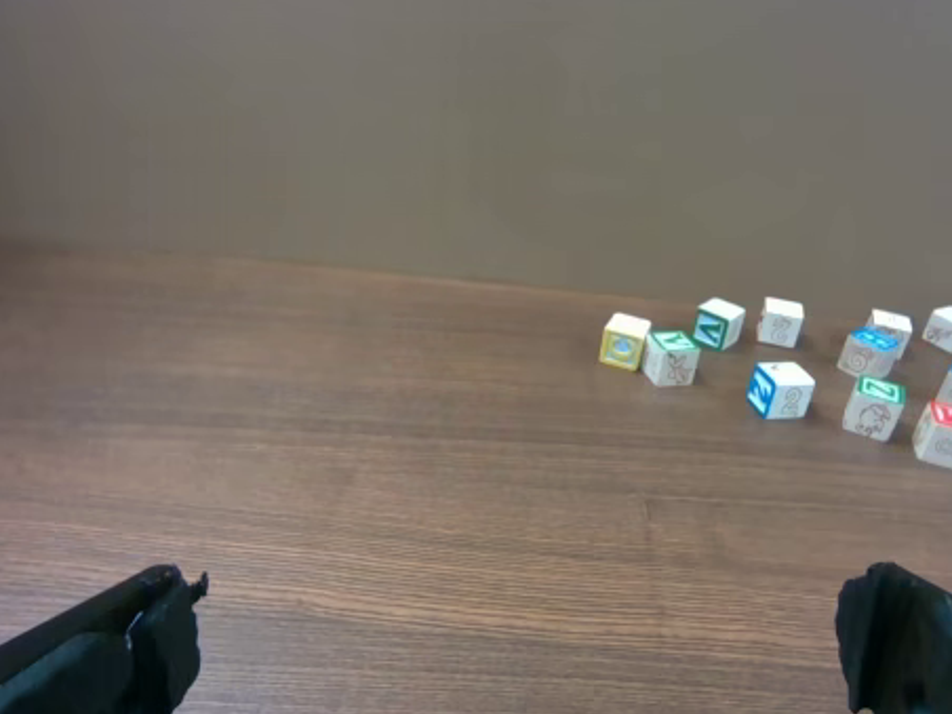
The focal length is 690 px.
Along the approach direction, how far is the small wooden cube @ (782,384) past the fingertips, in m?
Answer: 0.335m.
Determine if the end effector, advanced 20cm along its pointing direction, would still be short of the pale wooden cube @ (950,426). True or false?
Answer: True.
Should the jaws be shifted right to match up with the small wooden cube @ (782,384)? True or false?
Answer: True.
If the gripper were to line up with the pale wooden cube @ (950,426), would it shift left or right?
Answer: Right.
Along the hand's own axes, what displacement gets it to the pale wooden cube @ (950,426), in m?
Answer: 0.268m right, 0.154m down, 0.298m forward.
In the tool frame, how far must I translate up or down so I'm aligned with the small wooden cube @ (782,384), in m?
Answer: 0.143m down.
